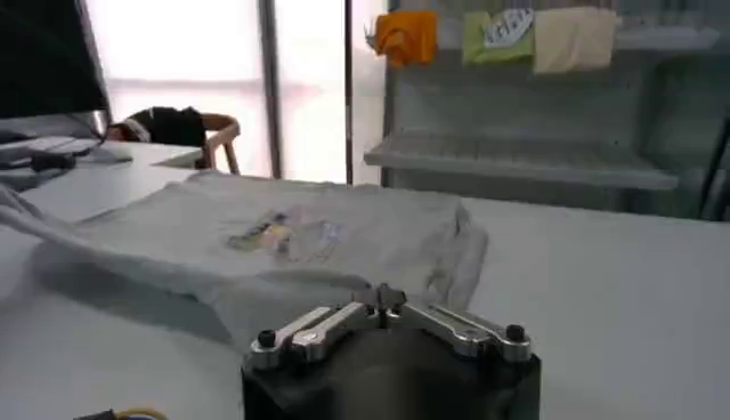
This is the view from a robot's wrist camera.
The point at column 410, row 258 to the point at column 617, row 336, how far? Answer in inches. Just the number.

8.9

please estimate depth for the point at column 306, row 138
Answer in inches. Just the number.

78.5

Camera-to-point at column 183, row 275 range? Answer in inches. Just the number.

15.1

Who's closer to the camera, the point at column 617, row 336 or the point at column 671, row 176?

point at column 617, row 336

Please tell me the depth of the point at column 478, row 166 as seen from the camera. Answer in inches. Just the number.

45.3

